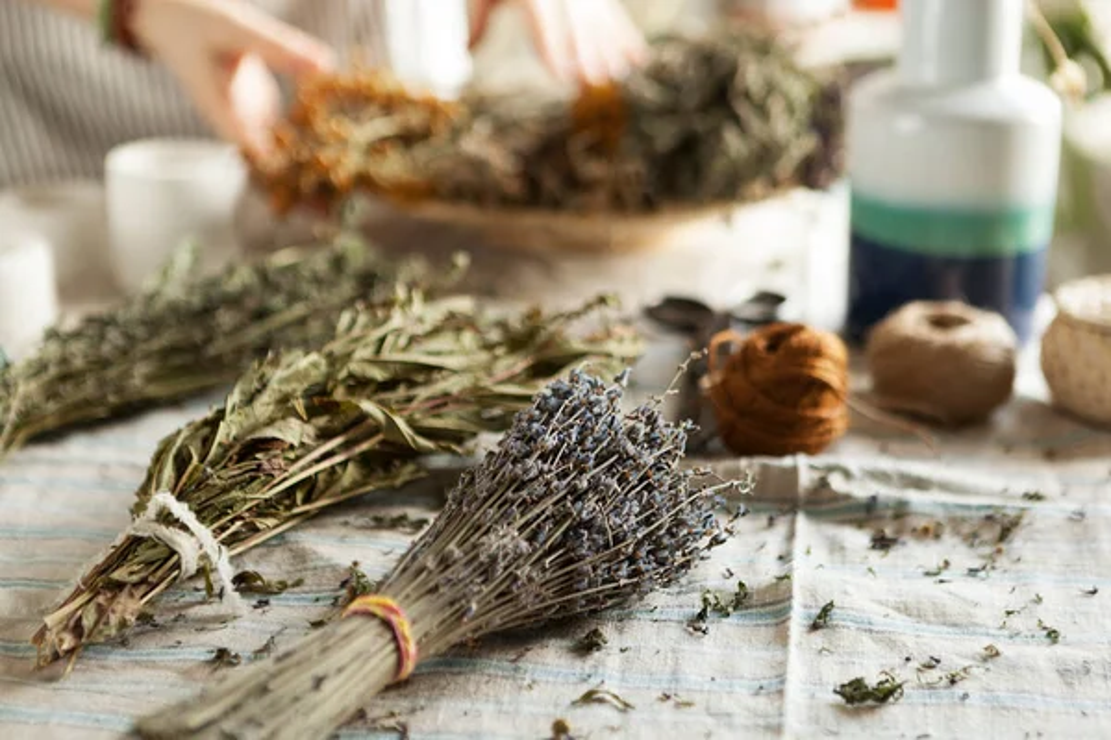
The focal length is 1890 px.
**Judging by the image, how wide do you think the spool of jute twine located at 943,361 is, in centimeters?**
Just about 7.3 centimeters.

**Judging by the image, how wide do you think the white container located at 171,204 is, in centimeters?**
Just about 9.2 centimeters.

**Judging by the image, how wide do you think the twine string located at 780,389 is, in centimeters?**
Just about 6.2 centimeters.

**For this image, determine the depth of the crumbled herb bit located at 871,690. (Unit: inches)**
About 29.4 inches.

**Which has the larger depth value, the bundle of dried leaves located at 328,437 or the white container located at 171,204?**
The white container is further.

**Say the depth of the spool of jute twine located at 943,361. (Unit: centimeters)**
It's 94.1 centimeters away.

